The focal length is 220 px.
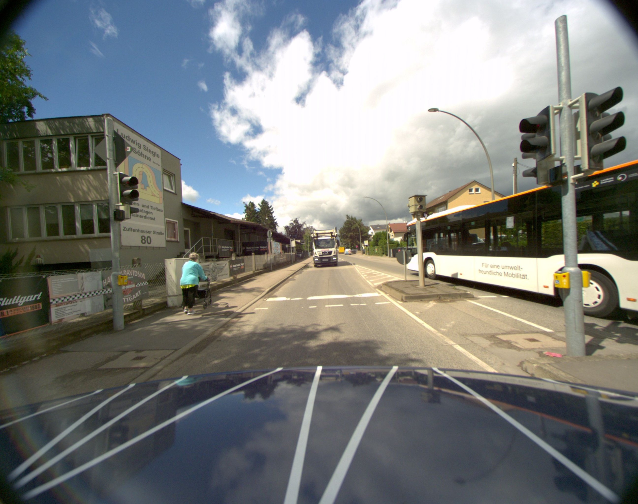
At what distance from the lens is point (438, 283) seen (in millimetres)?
9743

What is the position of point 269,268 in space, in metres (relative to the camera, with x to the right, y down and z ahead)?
(-4.82, 1.28, 21.25)

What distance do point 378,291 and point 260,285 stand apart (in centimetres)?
587

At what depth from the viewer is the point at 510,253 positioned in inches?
239

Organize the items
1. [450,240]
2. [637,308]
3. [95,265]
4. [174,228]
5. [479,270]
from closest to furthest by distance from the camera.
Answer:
1. [637,308]
2. [479,270]
3. [450,240]
4. [95,265]
5. [174,228]

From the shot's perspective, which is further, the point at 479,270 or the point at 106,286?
the point at 479,270

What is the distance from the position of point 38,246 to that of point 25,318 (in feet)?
38.7

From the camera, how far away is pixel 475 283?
7416 mm

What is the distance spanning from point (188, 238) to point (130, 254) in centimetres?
597

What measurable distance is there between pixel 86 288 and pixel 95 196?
9510 millimetres

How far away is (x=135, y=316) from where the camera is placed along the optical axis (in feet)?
17.6

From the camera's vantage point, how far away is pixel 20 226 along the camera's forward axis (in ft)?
35.9

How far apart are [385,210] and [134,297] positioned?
34.4 metres

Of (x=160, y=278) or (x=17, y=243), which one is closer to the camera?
(x=160, y=278)

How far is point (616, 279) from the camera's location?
13.1ft

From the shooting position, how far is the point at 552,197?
279 cm

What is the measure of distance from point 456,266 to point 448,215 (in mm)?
2157

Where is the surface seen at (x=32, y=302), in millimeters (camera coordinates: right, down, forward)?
(-4417, 739, 3440)

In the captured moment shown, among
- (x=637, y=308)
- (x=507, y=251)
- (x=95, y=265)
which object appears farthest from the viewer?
(x=95, y=265)

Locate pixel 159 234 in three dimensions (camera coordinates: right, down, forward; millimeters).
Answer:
(-9582, -1186, 13328)

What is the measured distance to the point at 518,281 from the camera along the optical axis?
589cm

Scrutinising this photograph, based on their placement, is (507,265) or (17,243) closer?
(507,265)

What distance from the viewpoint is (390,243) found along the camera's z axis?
40027 mm
